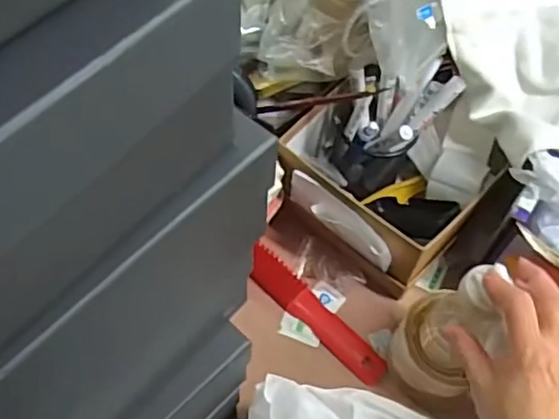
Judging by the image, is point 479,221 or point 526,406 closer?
point 526,406

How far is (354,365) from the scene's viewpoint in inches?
24.44

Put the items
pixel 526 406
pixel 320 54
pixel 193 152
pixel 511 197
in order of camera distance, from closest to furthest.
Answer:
pixel 193 152 < pixel 526 406 < pixel 511 197 < pixel 320 54

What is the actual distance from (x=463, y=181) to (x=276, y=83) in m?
0.223

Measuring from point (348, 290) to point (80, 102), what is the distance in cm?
50.8

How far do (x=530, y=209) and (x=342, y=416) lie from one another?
24.2cm

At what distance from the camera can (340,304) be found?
0.658 metres

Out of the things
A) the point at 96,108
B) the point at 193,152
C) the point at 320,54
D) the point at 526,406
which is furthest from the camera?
the point at 320,54

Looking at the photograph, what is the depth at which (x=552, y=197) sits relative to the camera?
0.544 metres

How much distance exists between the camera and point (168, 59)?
20.8cm

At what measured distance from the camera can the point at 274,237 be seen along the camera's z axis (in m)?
0.689

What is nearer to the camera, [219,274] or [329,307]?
[219,274]

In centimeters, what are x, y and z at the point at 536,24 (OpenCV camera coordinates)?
(25.0, -18.0, 61.4)

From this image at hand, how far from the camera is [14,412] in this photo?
0.263 meters

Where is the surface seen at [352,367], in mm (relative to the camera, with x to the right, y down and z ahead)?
(73, 157, 621)

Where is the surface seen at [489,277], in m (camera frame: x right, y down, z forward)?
(0.157, 0.051, 0.469)

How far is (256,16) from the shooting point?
2.325ft

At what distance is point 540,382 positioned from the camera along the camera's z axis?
0.422 metres

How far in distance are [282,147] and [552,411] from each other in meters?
0.336

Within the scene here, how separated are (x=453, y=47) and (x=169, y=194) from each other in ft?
1.329

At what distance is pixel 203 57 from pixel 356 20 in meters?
0.451

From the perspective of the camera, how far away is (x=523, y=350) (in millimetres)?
428

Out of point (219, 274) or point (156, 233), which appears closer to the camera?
point (156, 233)
